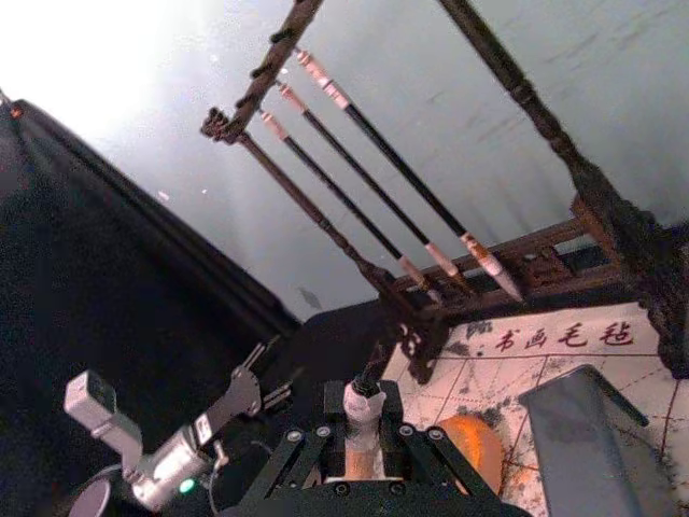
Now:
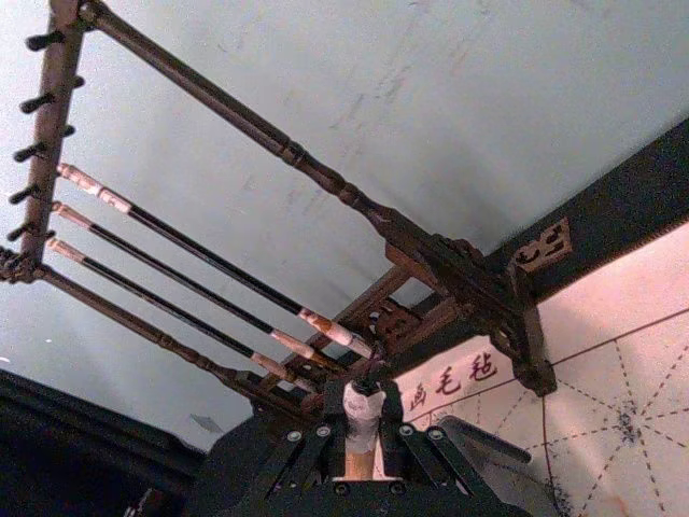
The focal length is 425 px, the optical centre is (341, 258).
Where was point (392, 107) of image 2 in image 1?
[624, 53]
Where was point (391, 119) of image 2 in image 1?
[616, 66]
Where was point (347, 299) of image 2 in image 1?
[485, 226]
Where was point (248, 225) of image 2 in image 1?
[419, 137]
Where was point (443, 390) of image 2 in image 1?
[566, 341]
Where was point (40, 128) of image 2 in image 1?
[293, 15]
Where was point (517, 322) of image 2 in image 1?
[678, 306]
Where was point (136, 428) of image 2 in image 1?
[251, 283]
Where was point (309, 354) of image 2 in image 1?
[453, 272]
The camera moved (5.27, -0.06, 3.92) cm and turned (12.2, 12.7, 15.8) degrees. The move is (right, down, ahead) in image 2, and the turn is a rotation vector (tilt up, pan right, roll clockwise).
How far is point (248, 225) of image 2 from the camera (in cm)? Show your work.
Same point in image 1: (419, 137)
Lens distortion: small
Without the rotation = (419, 137) rotated by (-12.2, -12.7, -15.8) degrees = (302, 227)
Parallax in x = 302 − 248 = 54 px
Pixels from centre = 302 − 341 = -39 px
Depth = (focal length × move right − pixels from centre × move ahead) / parallax = (425 × 5.27 − (-39) × 3.92) / 54 = (2239.75 − (-152.88)) / 54 = 2392.63 / 54 = 44.3 cm
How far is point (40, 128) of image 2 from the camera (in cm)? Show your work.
Same point in image 1: (293, 15)
Lens distortion: small
Without the rotation = (293, 15) rotated by (-12.2, -12.7, -15.8) degrees = (151, 145)
Parallax in x = 151 − 40 = 111 px
Pixels from centre = 151 − 341 = -190 px
Depth = (focal length × move right − pixels from centre × move ahead) / parallax = (425 × 5.27 − (-190) × 3.92) / 111 = (2239.75 − (-744.8)) / 111 = 2984.55 / 111 = 26.9 cm
